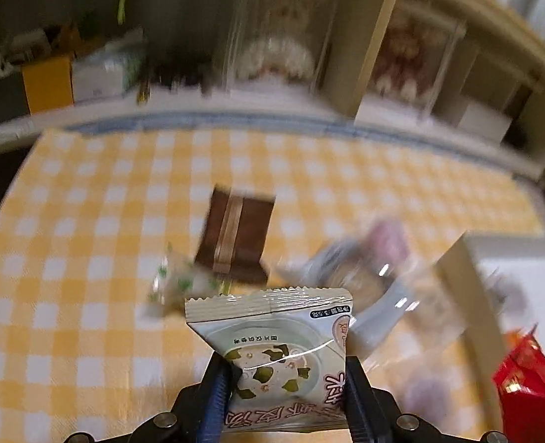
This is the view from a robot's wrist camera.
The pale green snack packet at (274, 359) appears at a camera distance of 9.7 cm.
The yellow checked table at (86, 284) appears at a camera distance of 20.4 cm.
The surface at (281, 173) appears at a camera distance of 32.5 cm.
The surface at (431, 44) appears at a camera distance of 43.6 cm.
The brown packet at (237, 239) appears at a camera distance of 25.0 cm.
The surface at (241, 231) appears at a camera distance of 25.6 cm.
